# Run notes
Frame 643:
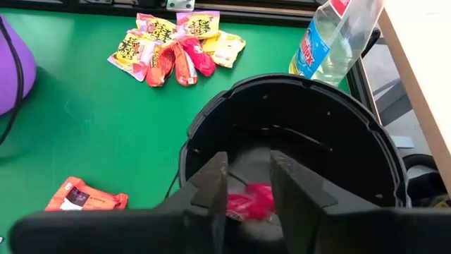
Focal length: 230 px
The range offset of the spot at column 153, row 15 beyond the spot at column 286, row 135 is 13.2 cm.
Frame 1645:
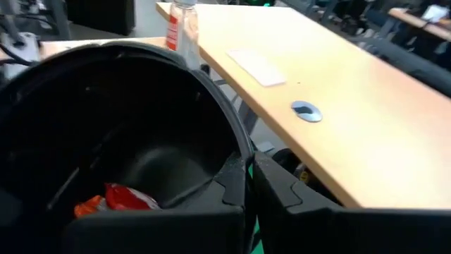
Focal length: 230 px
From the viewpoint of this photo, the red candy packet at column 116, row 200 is 17.6 cm away.
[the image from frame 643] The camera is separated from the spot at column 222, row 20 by 43.2 cm.
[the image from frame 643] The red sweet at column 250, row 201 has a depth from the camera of 26.6 cm.
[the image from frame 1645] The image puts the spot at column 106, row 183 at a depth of 19.0 cm.
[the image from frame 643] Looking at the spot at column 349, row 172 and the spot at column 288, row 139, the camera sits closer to the spot at column 349, row 172.
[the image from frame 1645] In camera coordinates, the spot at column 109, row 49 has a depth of 14.4 cm.
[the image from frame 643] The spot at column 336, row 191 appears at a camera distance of 6.7 cm.
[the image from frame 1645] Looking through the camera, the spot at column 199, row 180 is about 17.1 cm away.
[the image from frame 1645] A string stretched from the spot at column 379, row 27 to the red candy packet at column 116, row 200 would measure 431.2 cm.
